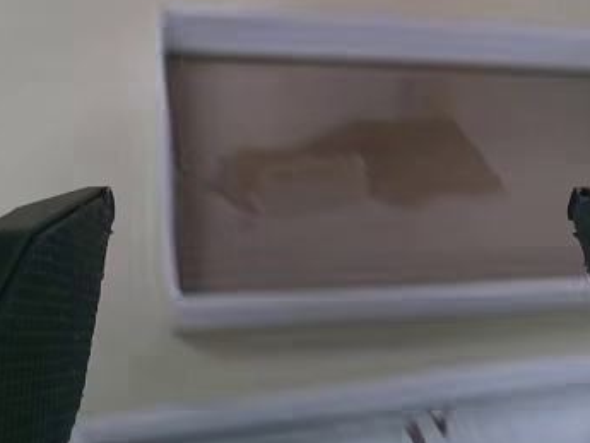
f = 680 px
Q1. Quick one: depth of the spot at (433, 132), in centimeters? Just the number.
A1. 21.2

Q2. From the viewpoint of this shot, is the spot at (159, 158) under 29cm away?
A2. Yes

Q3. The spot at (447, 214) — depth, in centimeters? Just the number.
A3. 19.8

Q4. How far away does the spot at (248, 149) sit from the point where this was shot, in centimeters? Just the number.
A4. 19.5

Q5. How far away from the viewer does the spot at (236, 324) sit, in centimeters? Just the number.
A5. 16.9

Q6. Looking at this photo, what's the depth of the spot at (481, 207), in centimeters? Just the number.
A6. 20.2

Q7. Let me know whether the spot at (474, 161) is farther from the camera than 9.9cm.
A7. Yes

